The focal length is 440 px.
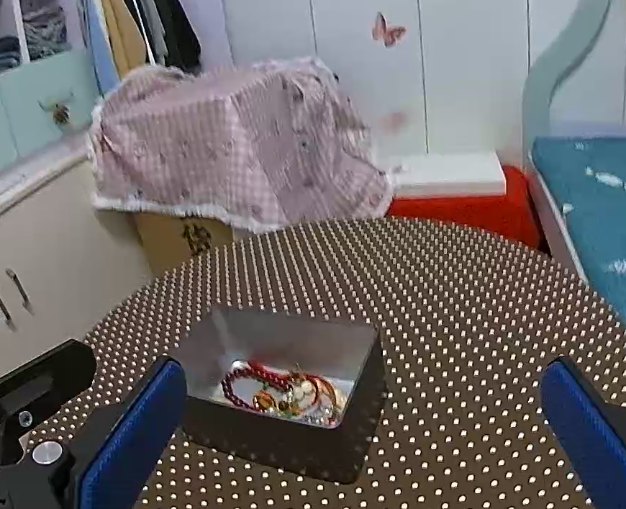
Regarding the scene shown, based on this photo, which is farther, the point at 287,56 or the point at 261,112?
the point at 287,56

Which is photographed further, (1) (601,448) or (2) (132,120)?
(2) (132,120)

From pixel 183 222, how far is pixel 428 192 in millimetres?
789

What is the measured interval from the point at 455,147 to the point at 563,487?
1.57 m

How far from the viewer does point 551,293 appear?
0.39 m

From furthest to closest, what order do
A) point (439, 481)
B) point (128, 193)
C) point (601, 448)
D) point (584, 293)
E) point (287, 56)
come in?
1. point (287, 56)
2. point (128, 193)
3. point (584, 293)
4. point (439, 481)
5. point (601, 448)

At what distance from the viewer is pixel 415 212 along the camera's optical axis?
1.45 metres

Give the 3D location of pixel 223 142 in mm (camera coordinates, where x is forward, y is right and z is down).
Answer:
(1048, -222, -269)

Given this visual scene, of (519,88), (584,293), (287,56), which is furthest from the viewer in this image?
(287,56)

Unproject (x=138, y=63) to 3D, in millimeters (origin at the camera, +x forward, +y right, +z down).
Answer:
(1271, -581, -605)

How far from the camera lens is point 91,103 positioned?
1198 millimetres

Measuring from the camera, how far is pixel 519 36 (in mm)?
1335

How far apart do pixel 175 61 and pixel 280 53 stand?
41.1 centimetres

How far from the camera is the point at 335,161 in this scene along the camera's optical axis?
4.784ft

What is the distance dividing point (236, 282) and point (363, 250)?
0.16m

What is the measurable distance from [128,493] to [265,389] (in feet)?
0.94

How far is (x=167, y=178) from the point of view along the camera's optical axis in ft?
3.80

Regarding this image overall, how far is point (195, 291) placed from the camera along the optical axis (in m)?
0.52

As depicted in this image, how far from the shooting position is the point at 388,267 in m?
0.49

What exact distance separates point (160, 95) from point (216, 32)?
455 mm

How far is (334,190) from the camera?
1465 mm

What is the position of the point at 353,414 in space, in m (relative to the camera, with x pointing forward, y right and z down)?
(0.260, 0.023, 0.098)

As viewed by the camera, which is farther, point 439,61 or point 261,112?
point 439,61
